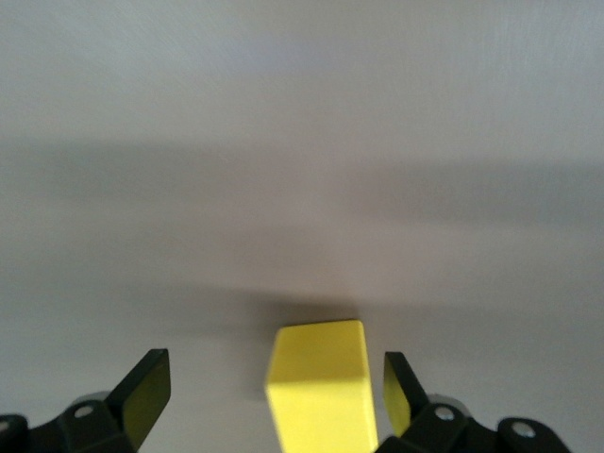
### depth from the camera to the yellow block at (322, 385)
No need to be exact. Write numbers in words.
Seventeen centimetres

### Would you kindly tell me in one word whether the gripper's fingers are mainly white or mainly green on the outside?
Black.

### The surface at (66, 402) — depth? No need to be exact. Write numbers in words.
Twenty-six centimetres

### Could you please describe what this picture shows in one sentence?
A yellow block sits on a smooth, pale grey surface between the two black fingers of a gripper.

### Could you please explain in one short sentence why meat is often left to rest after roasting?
Resting helps the meat keep more of its juices when it is sliced.

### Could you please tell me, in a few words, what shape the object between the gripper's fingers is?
A rectangular block.

